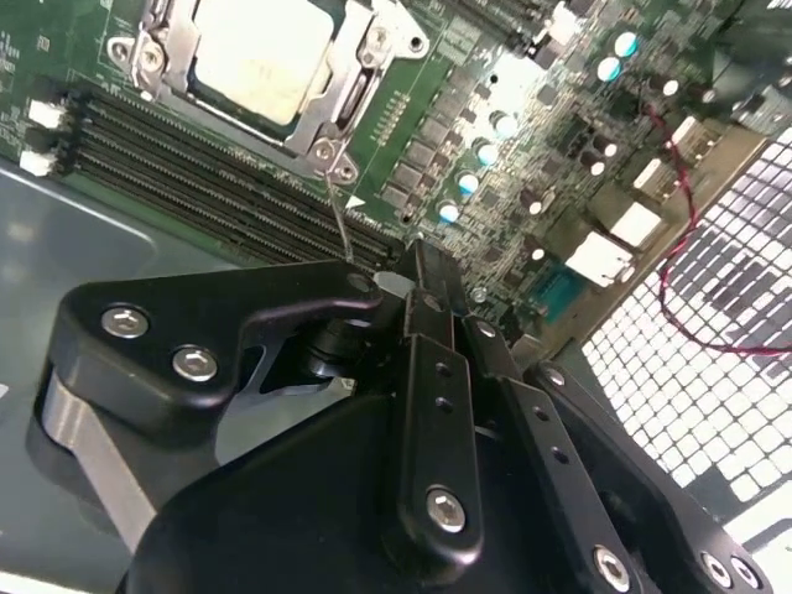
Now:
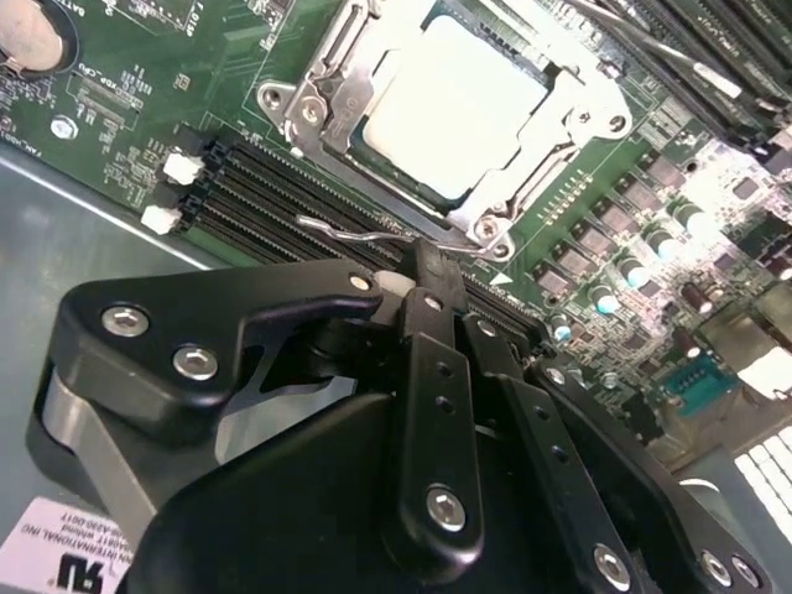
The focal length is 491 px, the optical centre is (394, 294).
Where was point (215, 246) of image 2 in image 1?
[102, 194]
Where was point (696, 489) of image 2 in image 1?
hidden
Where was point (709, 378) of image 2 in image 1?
[563, 281]
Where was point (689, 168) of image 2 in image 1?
[492, 80]
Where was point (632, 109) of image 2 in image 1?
[426, 30]
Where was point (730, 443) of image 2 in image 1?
[579, 334]
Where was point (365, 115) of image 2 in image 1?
[194, 57]
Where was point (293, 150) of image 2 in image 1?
[143, 94]
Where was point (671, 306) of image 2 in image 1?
[514, 215]
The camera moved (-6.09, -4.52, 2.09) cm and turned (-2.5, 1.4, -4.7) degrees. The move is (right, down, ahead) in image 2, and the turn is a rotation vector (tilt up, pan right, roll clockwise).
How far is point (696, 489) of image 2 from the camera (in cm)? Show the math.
Match in image 1: hidden, so can't triangulate
Depth ≈ 19.5 cm
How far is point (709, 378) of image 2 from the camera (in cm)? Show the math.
Match in image 1: (563, 281)
Lens distortion: small
With the camera's turn undone = (563, 281) rotated by (2.5, -1.4, 4.7) degrees = (551, 273)
Parallax in x = 551 - 709 = -158 px
Pixels from centre = 551 - 394 = 157 px
Depth = (focal length × move right - pixels from centre × move ahead) / parallax = (491 × (-6.09) - 157 × 2.09) / (-158) = (-2990.19 - 328.13) / (-158) = -3318.32 / (-158) = 21.0 cm
